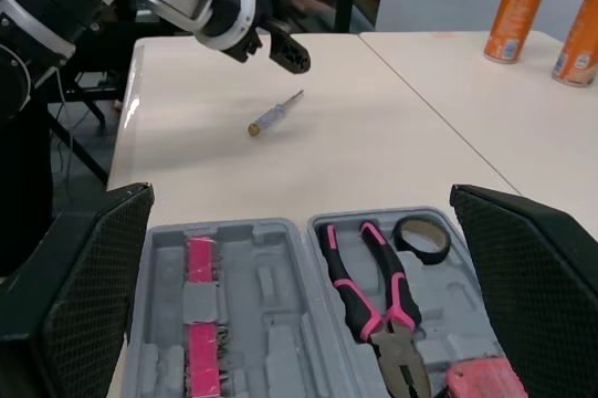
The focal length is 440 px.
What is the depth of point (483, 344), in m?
0.266
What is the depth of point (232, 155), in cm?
46.2
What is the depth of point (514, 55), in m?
0.693
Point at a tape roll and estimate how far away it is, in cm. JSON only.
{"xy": [412, 226], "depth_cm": 35.0}
